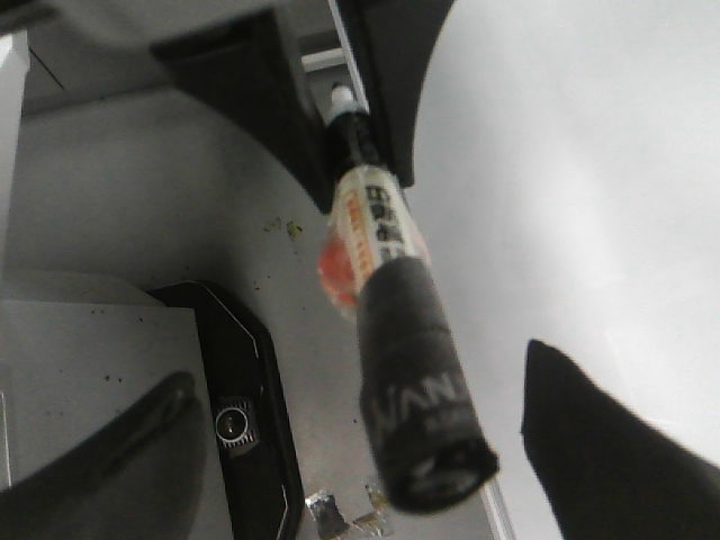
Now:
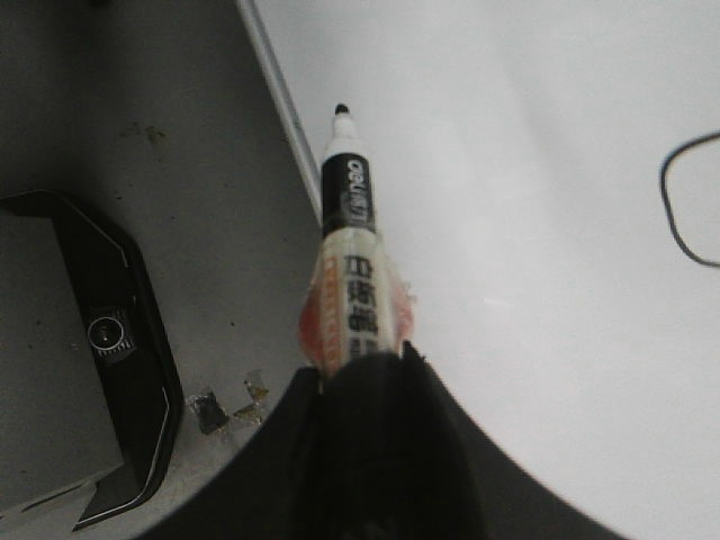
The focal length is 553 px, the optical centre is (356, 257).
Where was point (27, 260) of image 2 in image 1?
[167, 349]
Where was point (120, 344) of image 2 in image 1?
[244, 437]
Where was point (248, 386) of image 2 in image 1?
[368, 491]
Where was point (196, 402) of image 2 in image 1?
[316, 504]
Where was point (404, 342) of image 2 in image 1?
moved
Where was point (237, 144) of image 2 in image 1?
hidden
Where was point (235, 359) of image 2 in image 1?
[357, 460]
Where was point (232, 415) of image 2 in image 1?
[351, 523]
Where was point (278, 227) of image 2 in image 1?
hidden
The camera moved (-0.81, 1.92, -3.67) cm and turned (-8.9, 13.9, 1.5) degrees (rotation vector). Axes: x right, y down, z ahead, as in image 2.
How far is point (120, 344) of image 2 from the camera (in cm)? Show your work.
In image 1: (244, 437)
Lens distortion: small
Corrected for the turn = (244, 437) rotated by (8.9, -13.9, -1.5) degrees = (106, 361)
Shift in y = 361 - 344 = 17 px
Pixels from centre = 361 - 257 = 104 px
Depth = (focal length * move down - pixels from centre * move ahead) / shift = (553 * 1.92 - 104 * (-3.67)) / 17 = (1061.76 - (-381.68)) / 17 = 1443.44 / 17 = 84.9 cm
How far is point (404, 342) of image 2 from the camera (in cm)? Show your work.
In image 1: it moved, so can't triangulate
Estimated depth ~ 12.9 cm
